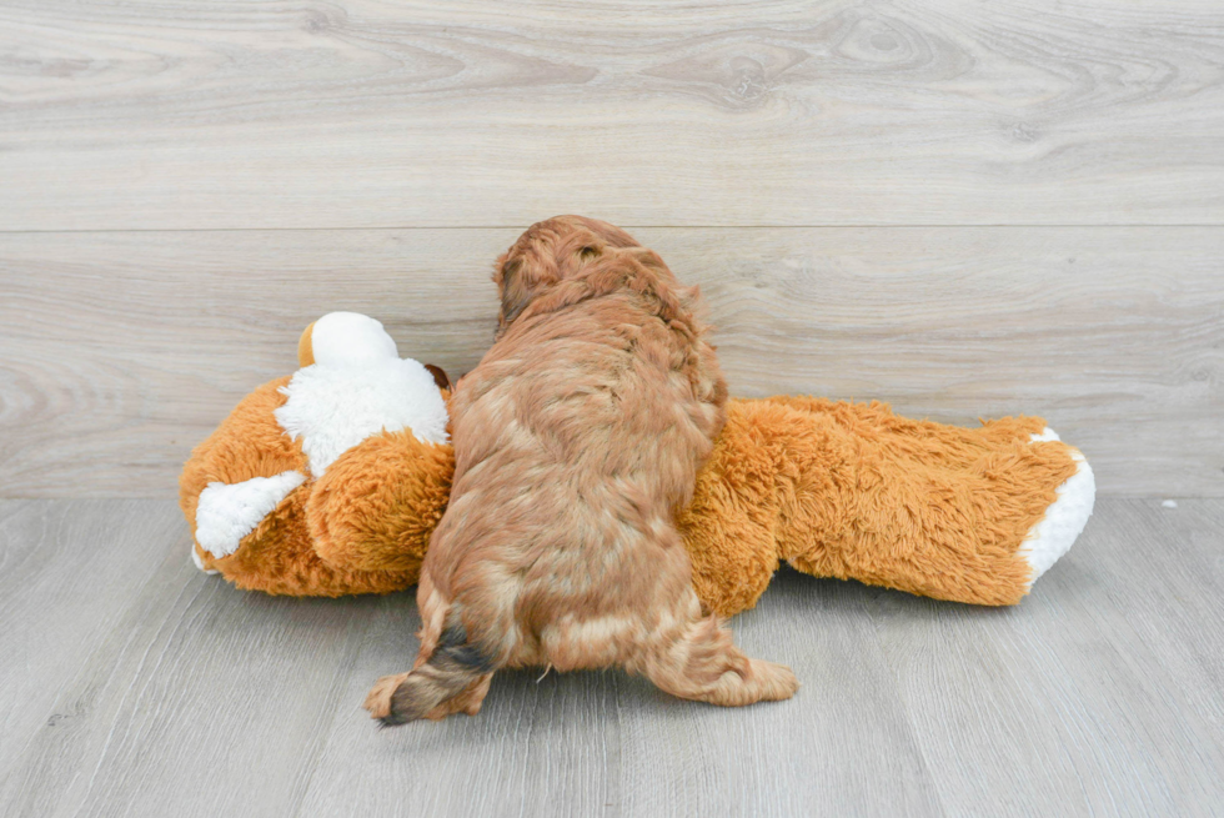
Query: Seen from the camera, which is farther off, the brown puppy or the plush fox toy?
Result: plush fox toy
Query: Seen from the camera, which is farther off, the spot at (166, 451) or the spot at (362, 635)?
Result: spot at (166, 451)
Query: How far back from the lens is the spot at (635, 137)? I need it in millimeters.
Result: 773
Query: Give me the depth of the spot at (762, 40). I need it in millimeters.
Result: 754
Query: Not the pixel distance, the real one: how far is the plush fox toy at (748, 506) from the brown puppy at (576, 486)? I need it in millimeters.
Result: 157
